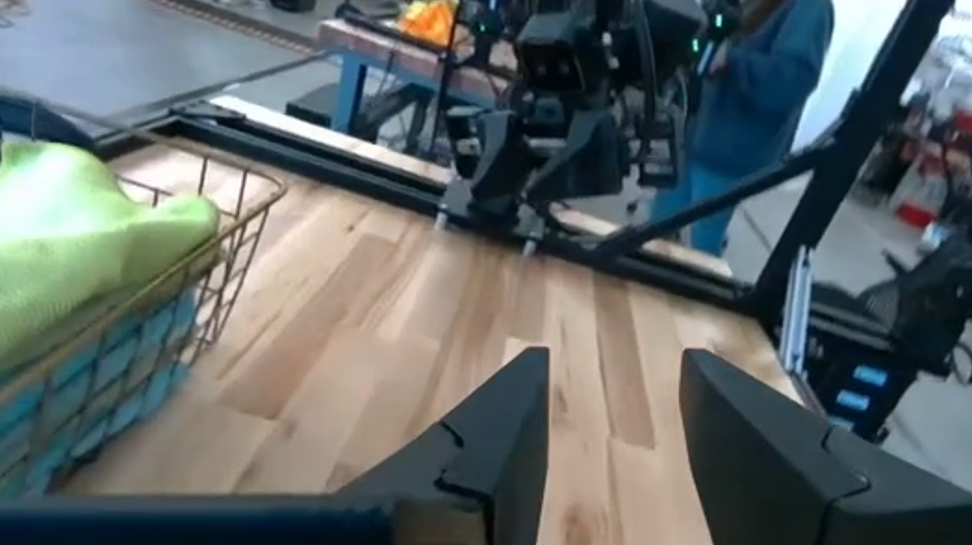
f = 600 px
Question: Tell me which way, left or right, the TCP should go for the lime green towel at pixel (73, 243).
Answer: Left.

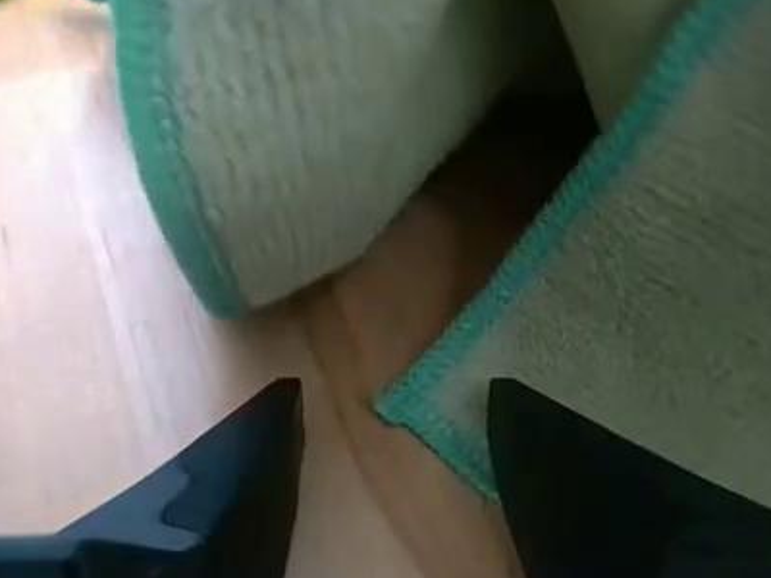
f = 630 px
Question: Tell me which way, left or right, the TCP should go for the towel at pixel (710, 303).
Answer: Right.

